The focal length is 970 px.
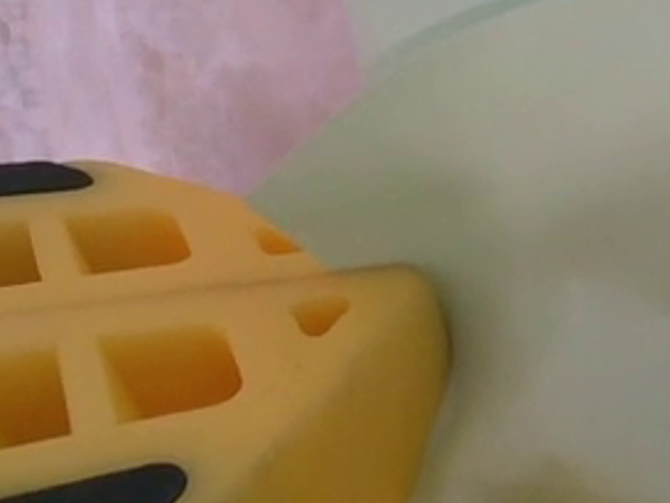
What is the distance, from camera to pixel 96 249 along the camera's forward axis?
0.305 ft

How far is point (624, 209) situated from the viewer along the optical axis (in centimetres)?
7.0

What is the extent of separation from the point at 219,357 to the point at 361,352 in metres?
0.012

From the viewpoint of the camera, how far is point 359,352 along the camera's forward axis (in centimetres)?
8.0

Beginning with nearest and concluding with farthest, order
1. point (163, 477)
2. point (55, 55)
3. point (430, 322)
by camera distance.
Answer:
1. point (163, 477)
2. point (430, 322)
3. point (55, 55)

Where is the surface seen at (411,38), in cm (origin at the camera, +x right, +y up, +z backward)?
(0.8, 2.1, -9.4)

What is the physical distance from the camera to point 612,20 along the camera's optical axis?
0.067 metres

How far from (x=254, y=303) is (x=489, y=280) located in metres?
0.020

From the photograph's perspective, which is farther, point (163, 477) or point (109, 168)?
point (109, 168)

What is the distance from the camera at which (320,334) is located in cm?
8.1

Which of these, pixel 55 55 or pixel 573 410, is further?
pixel 55 55

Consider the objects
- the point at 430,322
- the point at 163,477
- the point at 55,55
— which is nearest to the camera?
the point at 163,477

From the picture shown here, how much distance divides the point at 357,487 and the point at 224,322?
17 millimetres

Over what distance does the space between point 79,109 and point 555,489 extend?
0.150m

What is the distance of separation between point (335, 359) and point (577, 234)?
0.071 ft

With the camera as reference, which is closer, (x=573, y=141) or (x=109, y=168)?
(x=573, y=141)

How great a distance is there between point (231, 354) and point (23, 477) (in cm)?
1.8

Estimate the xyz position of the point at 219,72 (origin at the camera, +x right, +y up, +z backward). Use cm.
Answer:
(-1.6, 2.5, -14.0)

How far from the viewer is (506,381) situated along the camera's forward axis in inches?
3.43

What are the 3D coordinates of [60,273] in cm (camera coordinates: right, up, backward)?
(-2.3, -0.2, -8.6)

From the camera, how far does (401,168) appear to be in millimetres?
86

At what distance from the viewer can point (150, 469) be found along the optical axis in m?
0.068

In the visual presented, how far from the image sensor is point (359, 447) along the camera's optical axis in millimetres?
81
